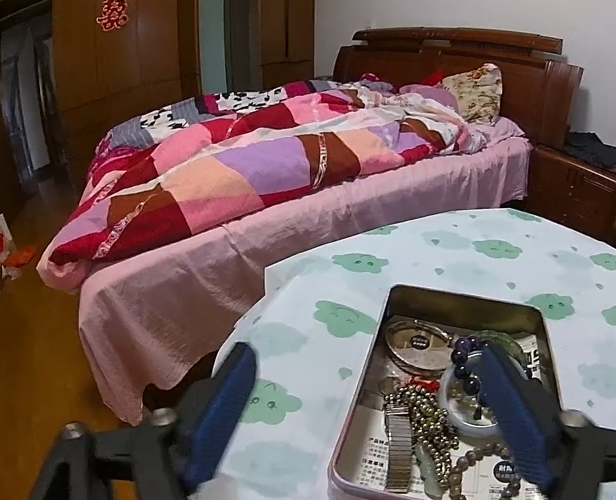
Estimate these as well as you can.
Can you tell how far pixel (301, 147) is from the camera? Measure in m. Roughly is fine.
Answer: 0.98 meters
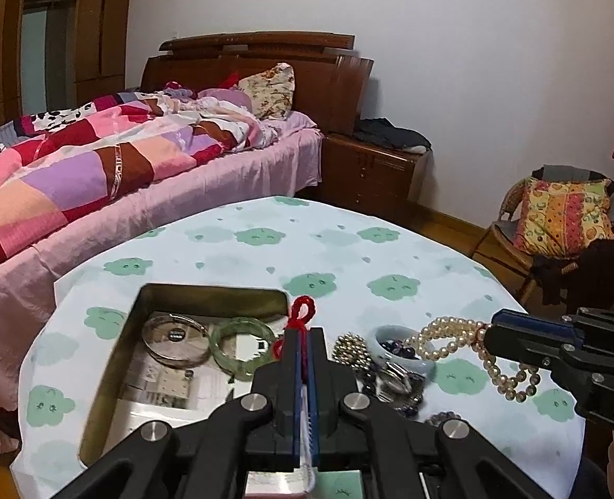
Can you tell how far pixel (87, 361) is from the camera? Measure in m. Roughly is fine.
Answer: 0.24 meters
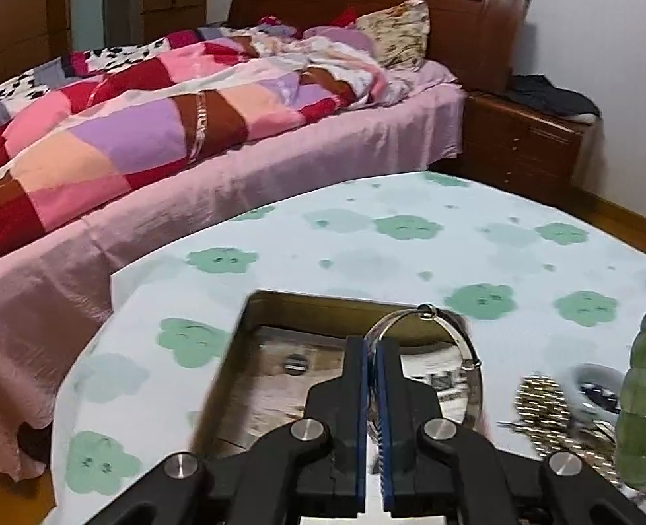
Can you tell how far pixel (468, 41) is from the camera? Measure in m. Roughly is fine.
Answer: 1.51 meters
